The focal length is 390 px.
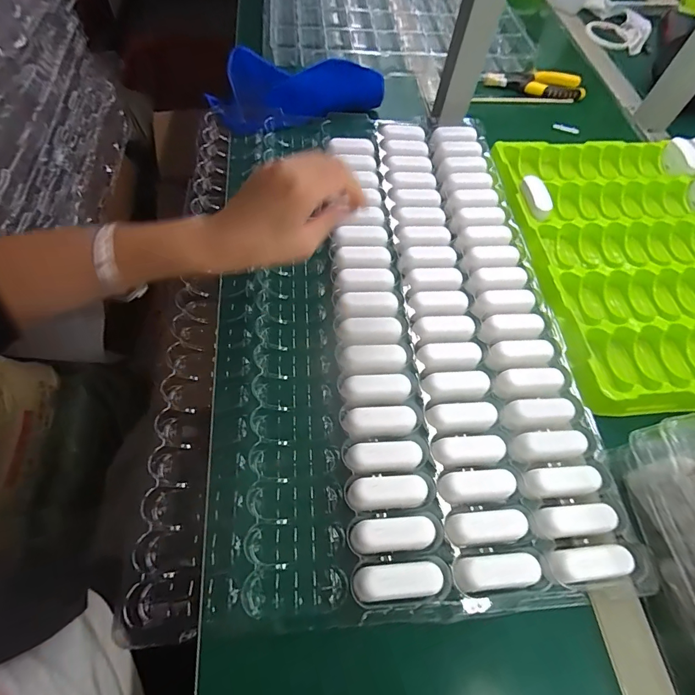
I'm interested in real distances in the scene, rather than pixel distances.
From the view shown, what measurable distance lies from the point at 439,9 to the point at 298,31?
0.28 m

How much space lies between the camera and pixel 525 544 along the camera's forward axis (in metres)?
0.31

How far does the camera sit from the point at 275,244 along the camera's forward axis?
12.04 inches

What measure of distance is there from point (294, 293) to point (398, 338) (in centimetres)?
12.3

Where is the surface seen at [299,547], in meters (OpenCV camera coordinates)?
(-0.038, 0.159, 0.311)

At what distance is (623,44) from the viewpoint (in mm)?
751

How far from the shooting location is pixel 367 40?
2.221 feet

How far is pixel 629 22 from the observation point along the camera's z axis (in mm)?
768

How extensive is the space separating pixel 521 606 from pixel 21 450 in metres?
0.87

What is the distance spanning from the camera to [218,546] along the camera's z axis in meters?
0.30

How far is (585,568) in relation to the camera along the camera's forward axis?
294 mm

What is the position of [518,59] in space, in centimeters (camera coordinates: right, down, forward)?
(28.3, -47.5, 64.9)

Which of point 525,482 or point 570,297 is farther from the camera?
point 570,297

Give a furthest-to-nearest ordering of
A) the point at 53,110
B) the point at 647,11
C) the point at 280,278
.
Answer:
the point at 647,11 > the point at 53,110 > the point at 280,278

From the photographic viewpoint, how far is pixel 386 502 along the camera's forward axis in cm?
31.5

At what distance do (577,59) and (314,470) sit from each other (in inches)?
37.61

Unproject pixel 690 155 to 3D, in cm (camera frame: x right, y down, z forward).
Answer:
(47.6, -26.6, 54.5)

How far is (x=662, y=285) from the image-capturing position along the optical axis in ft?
1.48

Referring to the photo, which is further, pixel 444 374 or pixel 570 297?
pixel 570 297

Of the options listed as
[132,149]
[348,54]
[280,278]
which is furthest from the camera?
[132,149]

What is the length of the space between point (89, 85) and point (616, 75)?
3.462 feet

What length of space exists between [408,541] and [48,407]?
876 millimetres
